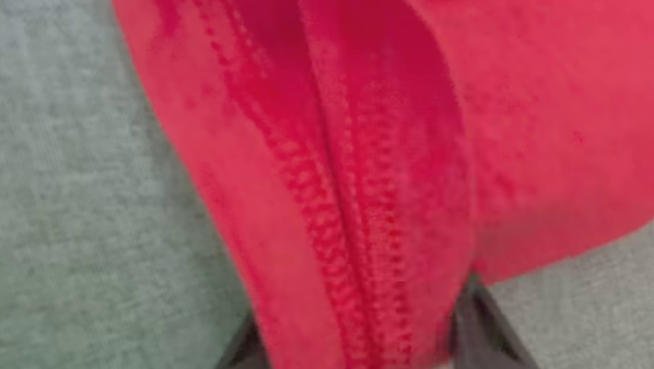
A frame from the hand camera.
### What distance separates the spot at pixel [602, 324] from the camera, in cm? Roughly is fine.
approx. 12 cm

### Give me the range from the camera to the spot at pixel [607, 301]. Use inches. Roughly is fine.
approx. 5 in

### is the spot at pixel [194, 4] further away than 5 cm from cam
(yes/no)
yes

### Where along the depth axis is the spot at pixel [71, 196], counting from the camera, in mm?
approx. 78 mm

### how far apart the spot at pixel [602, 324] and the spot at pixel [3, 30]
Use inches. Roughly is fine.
approx. 5 in

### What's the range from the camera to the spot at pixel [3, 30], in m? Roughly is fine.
approx. 0.08 m

